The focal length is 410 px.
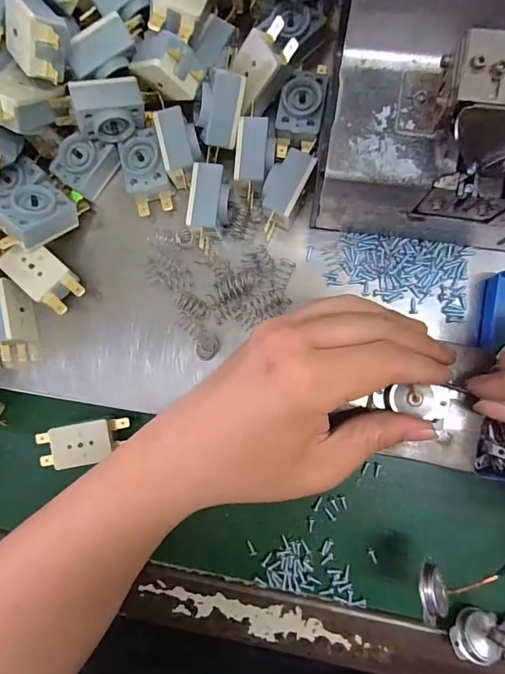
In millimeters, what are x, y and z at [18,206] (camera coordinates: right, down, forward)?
(-132, -74, 228)

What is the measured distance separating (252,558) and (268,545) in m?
0.01

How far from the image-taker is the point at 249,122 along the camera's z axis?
229 mm

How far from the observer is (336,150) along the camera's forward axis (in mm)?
169

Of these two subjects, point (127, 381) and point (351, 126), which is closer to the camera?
point (351, 126)

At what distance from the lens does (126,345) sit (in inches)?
10.08

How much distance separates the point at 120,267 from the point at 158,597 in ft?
0.72

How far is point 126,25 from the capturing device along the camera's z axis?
8.61 inches

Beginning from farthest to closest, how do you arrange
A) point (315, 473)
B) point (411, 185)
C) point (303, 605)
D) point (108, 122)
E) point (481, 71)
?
point (303, 605)
point (108, 122)
point (315, 473)
point (411, 185)
point (481, 71)

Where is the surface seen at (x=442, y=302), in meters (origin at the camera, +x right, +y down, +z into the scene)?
(0.112, -0.020, 0.239)

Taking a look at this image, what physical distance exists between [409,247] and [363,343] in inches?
3.71

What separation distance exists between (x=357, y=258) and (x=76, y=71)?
184mm

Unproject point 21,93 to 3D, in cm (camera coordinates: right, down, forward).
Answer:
(-11.8, -12.5, 20.8)

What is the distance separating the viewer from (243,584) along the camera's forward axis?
26.6cm

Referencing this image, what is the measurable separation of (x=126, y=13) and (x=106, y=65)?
2.8 centimetres

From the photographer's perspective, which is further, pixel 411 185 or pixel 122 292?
pixel 122 292

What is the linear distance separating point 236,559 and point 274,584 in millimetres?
29

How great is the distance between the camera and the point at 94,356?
0.26 metres

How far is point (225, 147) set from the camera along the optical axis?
23.4 centimetres

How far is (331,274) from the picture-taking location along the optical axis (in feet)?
0.80

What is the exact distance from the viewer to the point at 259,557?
0.866ft

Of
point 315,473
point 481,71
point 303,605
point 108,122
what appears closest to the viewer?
point 481,71
